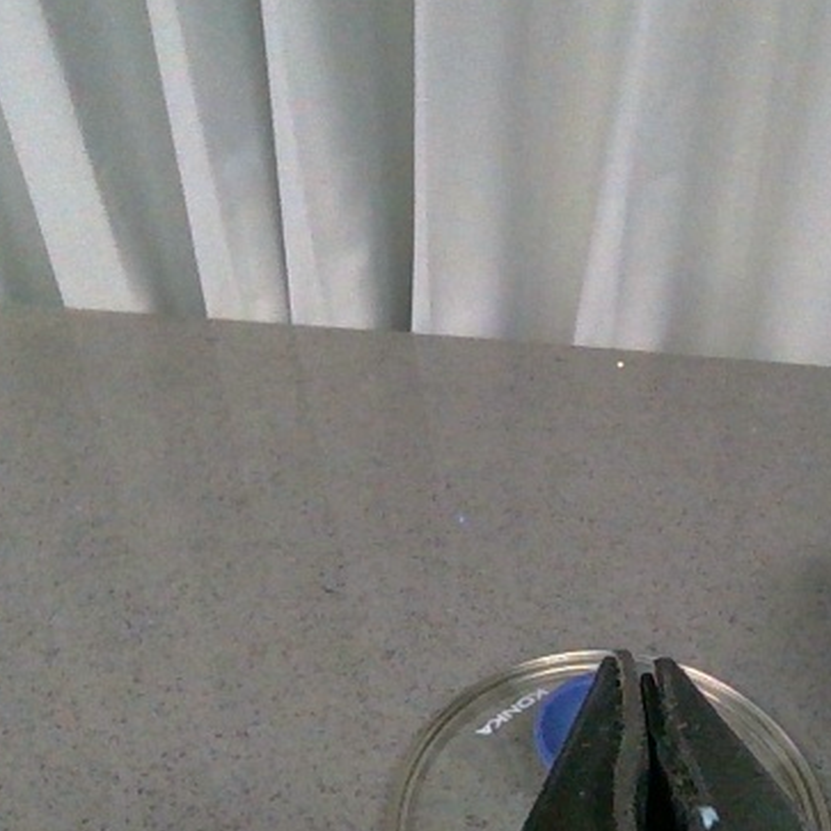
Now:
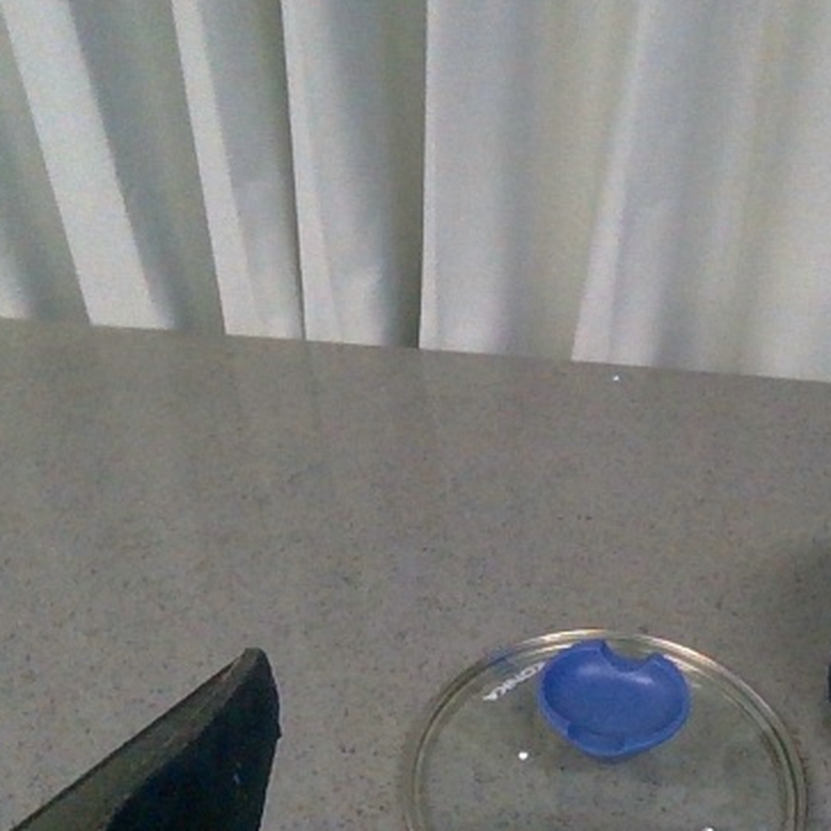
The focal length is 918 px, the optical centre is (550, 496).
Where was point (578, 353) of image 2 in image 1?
[579, 338]
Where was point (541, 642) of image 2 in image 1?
[540, 664]
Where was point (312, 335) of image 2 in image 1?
[297, 317]
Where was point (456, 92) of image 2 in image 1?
[448, 58]
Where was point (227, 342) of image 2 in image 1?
[208, 326]
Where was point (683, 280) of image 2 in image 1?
[692, 260]
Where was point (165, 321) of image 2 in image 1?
[143, 303]
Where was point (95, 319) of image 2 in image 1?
[68, 301]
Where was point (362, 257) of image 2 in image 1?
[350, 236]
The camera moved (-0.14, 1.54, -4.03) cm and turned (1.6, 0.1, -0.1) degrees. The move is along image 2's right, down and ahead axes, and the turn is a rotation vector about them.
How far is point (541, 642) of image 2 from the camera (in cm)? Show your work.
Same point in image 1: (540, 664)
Lens distortion: small
With the camera's turn undone = (540, 664) rotated by (-1.6, -0.1, 0.1) degrees = (538, 691)
Disparity in y = 691 - 642 = 49 px
Pixels from centre = 691 - 496 = 195 px
Depth = (focal length × move down - pixels from centre × move ahead) / disparity = (918 × 1.54 - 195 × (-4.03)) / 49 = (1413.72 - (-785.85)) / 49 = 2199.57 / 49 = 44.9 cm
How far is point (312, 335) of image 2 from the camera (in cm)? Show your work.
Same point in image 1: (297, 317)
Lens distortion: small
With the camera's turn undone = (297, 317) rotated by (-1.6, -0.1, 0.1) degrees = (297, 343)
Disparity in x = 297 - 312 = -15 px
Pixels from centre = 297 - 550 = -253 px
Depth = (focal length × move right - pixels from centre × move ahead) / disparity = (918 × (-0.14) - (-253) × (-4.03)) / (-15) = (-128.52 - 1019.59) / (-15) = -1148.11 / (-15) = 76.5 cm
